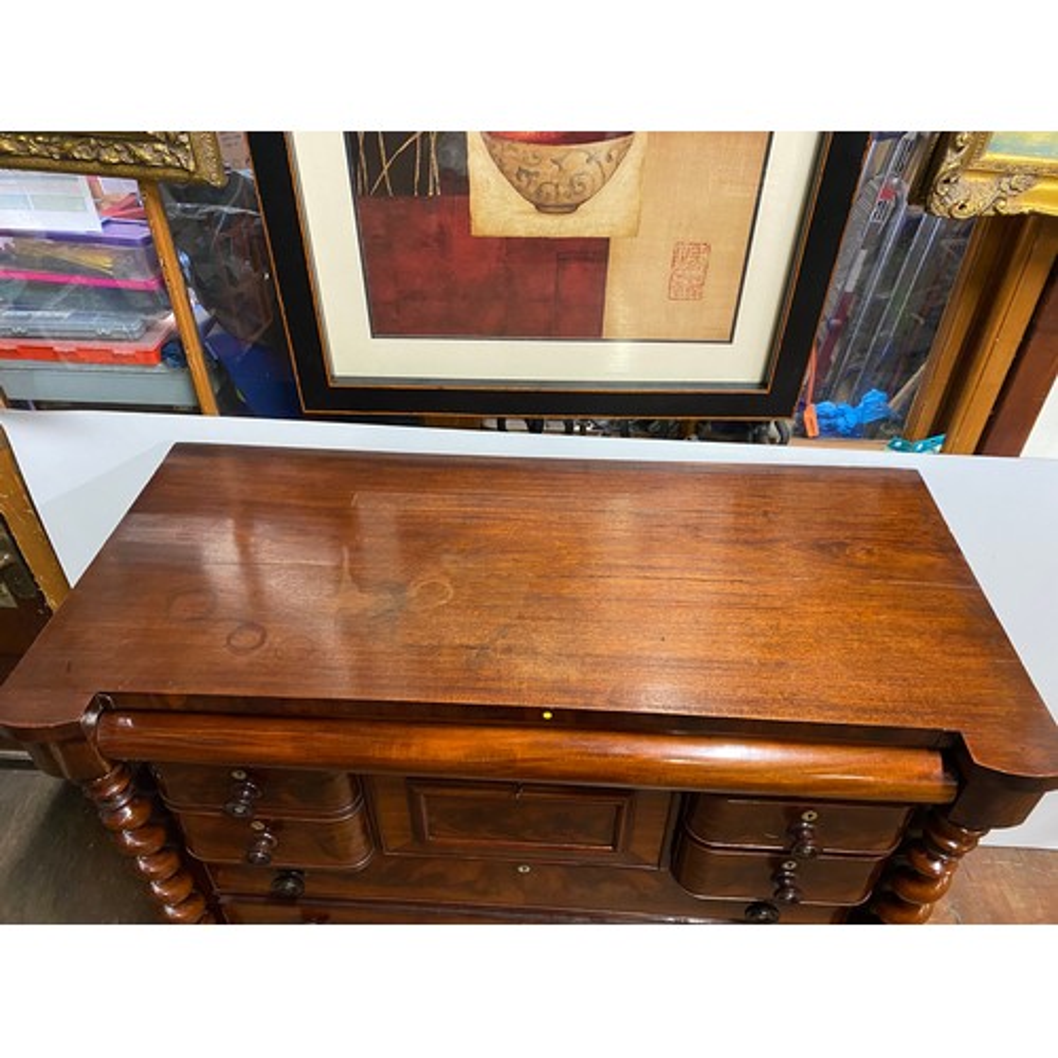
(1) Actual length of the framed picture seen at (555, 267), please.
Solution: 0.80 meters.
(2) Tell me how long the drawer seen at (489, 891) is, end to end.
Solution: 0.94 meters.
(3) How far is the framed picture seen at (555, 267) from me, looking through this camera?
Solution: 1.60 meters.
